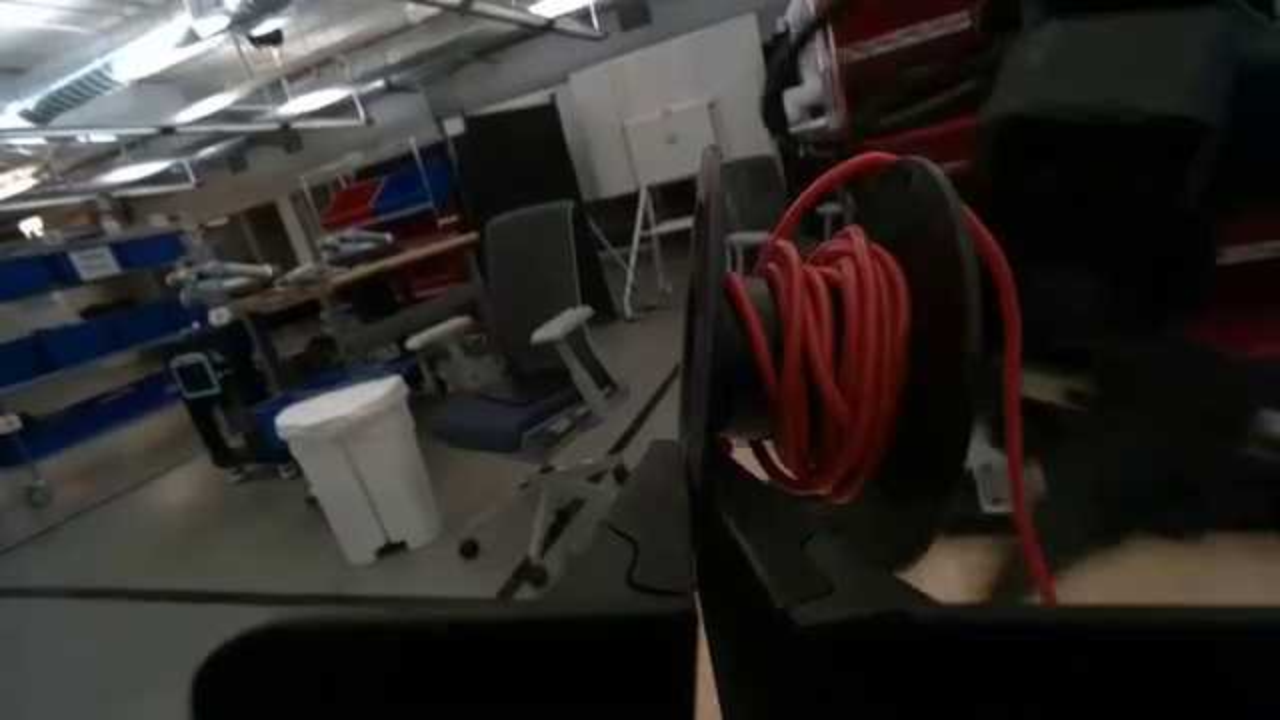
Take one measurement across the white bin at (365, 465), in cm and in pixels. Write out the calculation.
Physical size ≈ 40.3 cm
Edge pixels: (309, 488), (422, 454)
Apparent size = √((422 − 309)² + (488 − 454)²) = 118 px
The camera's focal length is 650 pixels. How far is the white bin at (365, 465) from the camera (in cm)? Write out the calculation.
Depth = focal length × physical size ÷ apparent size = 650 × 40.3 ÷ 118 = 222.0 cm
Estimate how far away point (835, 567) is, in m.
0.065
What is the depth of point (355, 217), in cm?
474.0
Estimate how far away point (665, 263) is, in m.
5.357
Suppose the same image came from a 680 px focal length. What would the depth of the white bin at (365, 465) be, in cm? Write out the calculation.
Depth = focal length × physical size ÷ apparent size = 680 × 40.3 ÷ 118 = 232.2 cm
